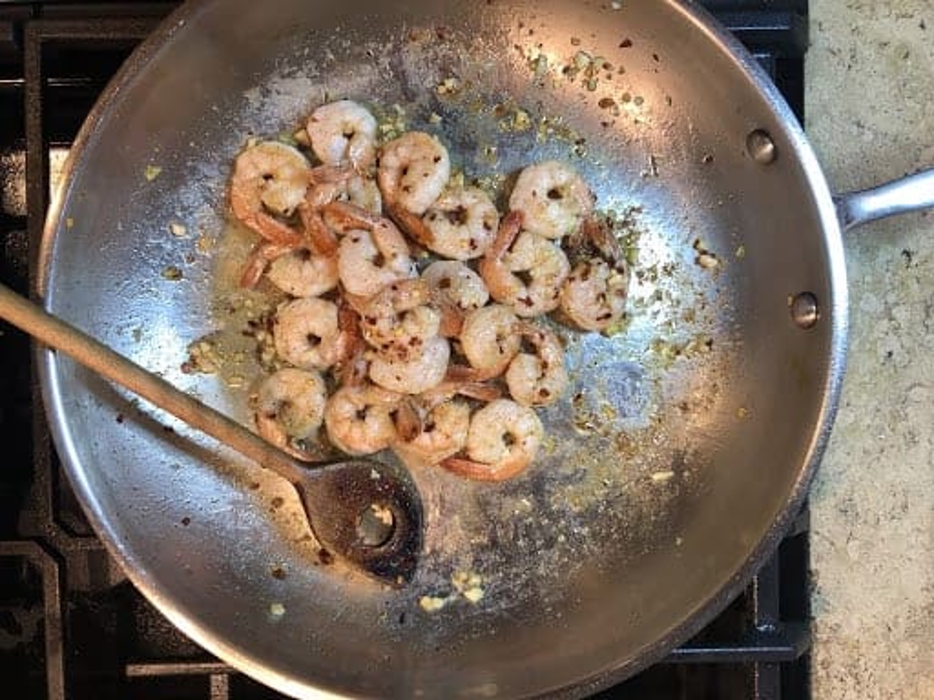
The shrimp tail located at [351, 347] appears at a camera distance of 72.2 centimetres.
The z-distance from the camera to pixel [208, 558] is 73.5 centimetres.
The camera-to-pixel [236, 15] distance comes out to 71.0 centimetres.
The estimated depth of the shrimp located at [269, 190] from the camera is 72.0 centimetres.
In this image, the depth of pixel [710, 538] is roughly 73.6 centimetres.
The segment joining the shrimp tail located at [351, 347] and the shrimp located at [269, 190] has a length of 7.5 centimetres.
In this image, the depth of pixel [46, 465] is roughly 71.7 centimetres.
